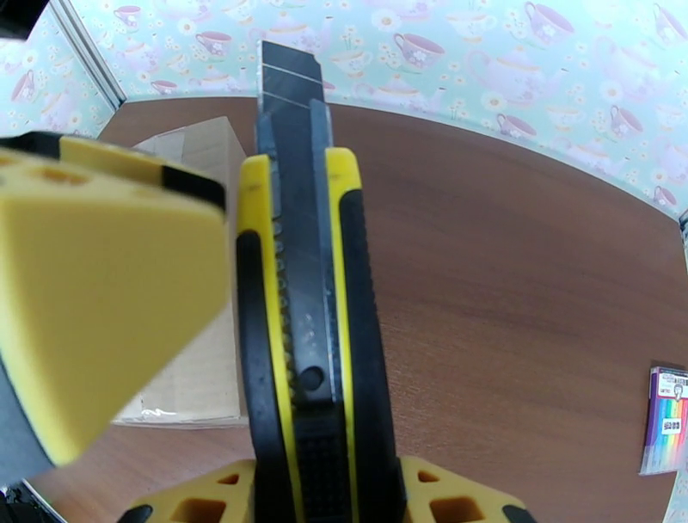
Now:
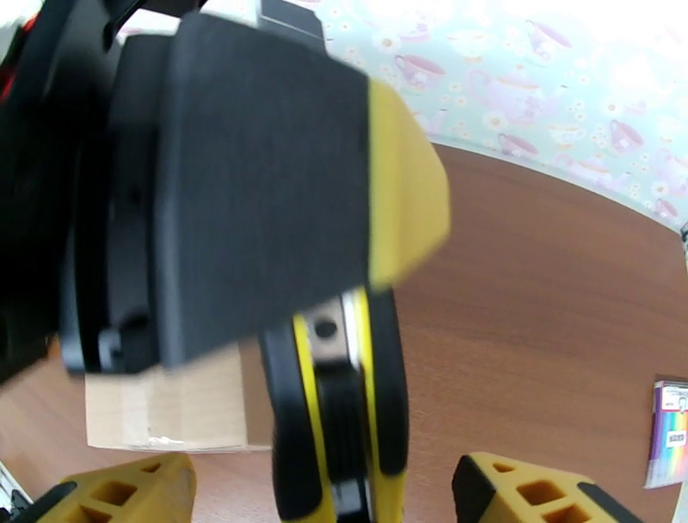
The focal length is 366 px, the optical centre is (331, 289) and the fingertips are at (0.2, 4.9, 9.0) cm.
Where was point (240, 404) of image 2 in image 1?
[233, 375]
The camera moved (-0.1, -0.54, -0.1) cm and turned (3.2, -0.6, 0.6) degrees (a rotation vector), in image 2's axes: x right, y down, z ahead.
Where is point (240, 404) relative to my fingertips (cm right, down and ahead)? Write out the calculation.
Match in image 1: (233, 375)
Lens distortion: small
With the camera's turn undone = (233, 375) rotated by (-3.2, 0.6, -0.6) degrees = (237, 398)
Parallax in y = 398 - 404 = -6 px, too small to triangulate
Depth by eye ~ 19.1 cm
Right of the camera ~ -5.1 cm
Down from the camera ~ 6.4 cm
Offset = (right, down, depth) - fingertips = (-5.1, 6.4, 19.1) - (0.2, 4.9, 9.0) = (-5.3, 1.5, 10.1) cm
Between the fingers? no
